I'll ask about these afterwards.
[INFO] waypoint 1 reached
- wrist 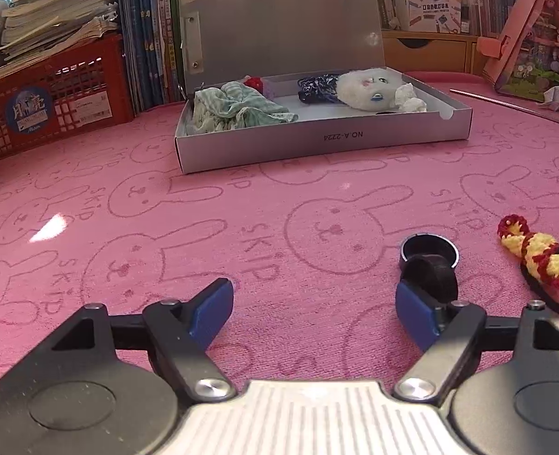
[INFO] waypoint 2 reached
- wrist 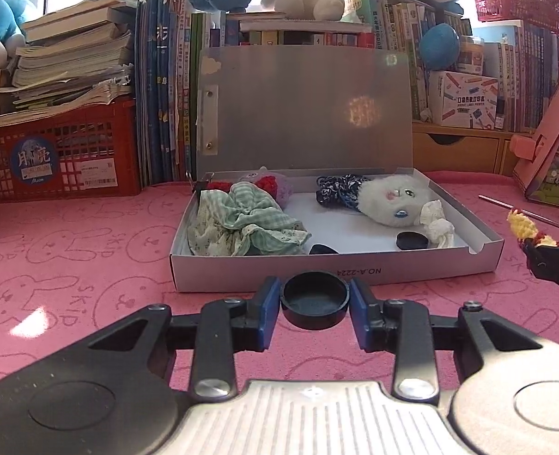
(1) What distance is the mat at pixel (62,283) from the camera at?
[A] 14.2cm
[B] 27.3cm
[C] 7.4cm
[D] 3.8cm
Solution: [B] 27.3cm
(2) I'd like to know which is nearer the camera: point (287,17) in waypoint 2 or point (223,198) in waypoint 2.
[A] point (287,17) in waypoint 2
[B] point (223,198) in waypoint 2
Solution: [B] point (223,198) in waypoint 2
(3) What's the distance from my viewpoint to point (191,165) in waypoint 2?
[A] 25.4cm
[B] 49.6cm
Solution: [B] 49.6cm
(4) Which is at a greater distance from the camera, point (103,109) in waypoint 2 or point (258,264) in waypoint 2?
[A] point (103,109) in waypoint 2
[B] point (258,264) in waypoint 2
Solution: [A] point (103,109) in waypoint 2
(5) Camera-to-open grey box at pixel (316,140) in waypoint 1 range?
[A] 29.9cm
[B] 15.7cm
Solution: [A] 29.9cm
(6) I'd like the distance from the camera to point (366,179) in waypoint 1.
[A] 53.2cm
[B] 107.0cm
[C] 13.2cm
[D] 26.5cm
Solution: [D] 26.5cm
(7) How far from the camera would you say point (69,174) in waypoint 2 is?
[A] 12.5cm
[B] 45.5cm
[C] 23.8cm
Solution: [B] 45.5cm
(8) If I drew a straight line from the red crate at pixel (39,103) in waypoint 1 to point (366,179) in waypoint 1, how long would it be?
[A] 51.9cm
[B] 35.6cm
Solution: [A] 51.9cm
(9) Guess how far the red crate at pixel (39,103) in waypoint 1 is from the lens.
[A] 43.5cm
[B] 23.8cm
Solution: [A] 43.5cm
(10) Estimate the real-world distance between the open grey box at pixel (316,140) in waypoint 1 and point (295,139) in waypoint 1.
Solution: 1.9cm.
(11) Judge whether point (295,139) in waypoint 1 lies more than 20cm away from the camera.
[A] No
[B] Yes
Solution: [B] Yes
